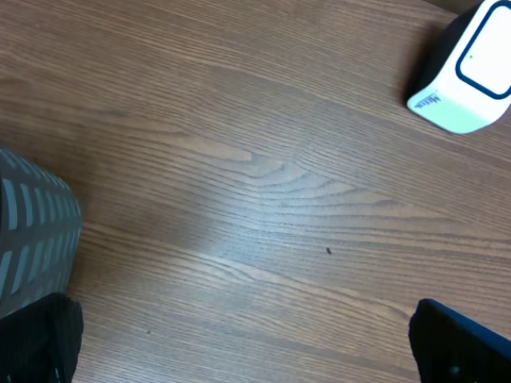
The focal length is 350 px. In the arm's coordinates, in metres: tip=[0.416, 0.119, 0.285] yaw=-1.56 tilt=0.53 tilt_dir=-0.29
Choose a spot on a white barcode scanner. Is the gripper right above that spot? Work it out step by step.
White barcode scanner: at (494, 42)
Going straight down, the gripper lands at: (196, 235)
Offset right in the image ≈ 0.300 m
Offset up in the image ≈ 0.206 m
Image right, in the arm's axes = (cos(yaw), sin(yaw)) = (cos(-1.56), sin(-1.56)) = (0.011, -1.000)
Image up, in the arm's axes = (-sin(yaw), cos(yaw)) = (1.000, 0.011)
Move = offset right * image right + offset up * image up = 0.300 * (0.011, -1.000) + 0.206 * (1.000, 0.011) = (0.209, -0.298) m
Target = tip + move = (0.416, 0.119) + (0.209, -0.298) = (0.625, -0.179) m
Distance to move = sqrt(0.209^2 + (-0.298)^2) = 0.364 m
Lined up (within 0.02 m)? 0.364 >= 0.02, so no
